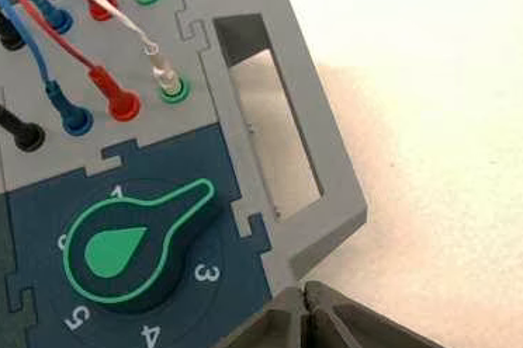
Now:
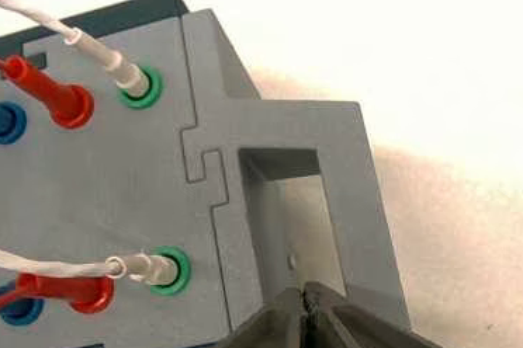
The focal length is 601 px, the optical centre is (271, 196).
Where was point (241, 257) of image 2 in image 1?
[220, 76]
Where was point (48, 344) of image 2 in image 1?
[98, 144]
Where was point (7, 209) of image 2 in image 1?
[63, 72]
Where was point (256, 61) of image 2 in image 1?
hidden
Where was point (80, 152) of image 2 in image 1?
[111, 33]
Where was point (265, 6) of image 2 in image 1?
out of view
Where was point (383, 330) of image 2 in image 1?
on the gripper
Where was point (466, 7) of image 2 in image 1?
out of view
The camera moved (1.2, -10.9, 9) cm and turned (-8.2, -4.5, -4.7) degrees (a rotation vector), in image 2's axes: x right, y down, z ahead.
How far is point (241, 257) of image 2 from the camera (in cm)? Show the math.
In image 1: (220, 76)
Lens distortion: small
Without the rotation = (220, 76) rotated by (8.2, 4.5, 4.7) degrees = (280, -18)
Disparity in y = -18 - 257 = -275 px
Pixels from centre = -18 - 196 = -214 px
Depth = (focal length * move down - pixels from centre * move ahead) / disparity = (601 * (-10.9) - (-214) * 9) / (-275) = (-6550.9 - (-1926)) / (-275) = -4624.9 / (-275) = 16.8 cm
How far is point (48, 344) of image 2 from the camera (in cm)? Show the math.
In image 1: (98, 144)
Lens distortion: small
Without the rotation = (98, 144) rotated by (8.2, 4.5, 4.7) degrees = (153, 45)
Disparity in y = 45 - 344 = -299 px
Pixels from centre = 45 - 196 = -151 px
Depth = (focal length * move down - pixels from centre * move ahead) / disparity = (601 * (-10.9) - (-151) * 9) / (-299) = (-6550.9 - (-1359)) / (-299) = -5191.9 / (-299) = 17.4 cm
